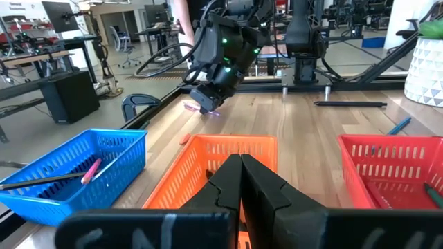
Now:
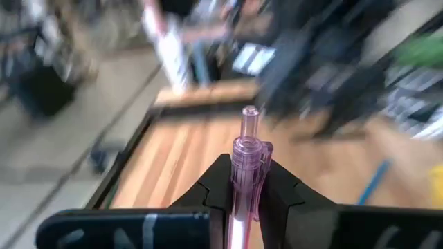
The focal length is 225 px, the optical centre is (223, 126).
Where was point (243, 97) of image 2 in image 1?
[268, 80]
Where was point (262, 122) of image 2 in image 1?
[286, 96]
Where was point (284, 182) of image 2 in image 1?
on the gripper
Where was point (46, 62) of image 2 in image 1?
[82, 69]
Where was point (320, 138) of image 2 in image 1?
[341, 106]
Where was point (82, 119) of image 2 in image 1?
[102, 125]
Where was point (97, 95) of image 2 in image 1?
[119, 107]
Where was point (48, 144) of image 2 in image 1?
hidden
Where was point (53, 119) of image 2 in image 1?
[75, 122]
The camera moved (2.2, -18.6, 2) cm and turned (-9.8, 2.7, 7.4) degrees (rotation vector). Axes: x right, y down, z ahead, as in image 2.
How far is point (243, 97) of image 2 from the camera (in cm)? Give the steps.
Match in image 1: (268, 80)
Lens distortion: small
With the camera's turn undone = (268, 80) rotated by (9.8, -2.7, -7.4) degrees = (250, 34)
Disparity in y = 34 - 97 = -63 px
Pixels from centre = 34 - 126 = -92 px
Depth = (focal length × move down - pixels from centre × move ahead) / disparity = (225 × (-18.6) - (-92) × 2) / (-63) = (-4185 - (-184)) / (-63) = -4001 / (-63) = 63.5 cm
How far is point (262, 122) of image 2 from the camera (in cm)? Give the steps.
Match in image 1: (286, 96)
Lens distortion: small
With the camera's turn undone = (286, 96) rotated by (9.8, -2.7, -7.4) degrees = (270, 49)
Disparity in y = 49 - 122 = -73 px
Pixels from centre = 49 - 126 = -77 px
Depth = (focal length × move down - pixels from centre × move ahead) / disparity = (225 × (-18.6) - (-77) × 2) / (-73) = (-4185 - (-154)) / (-73) = -4031 / (-73) = 55.2 cm
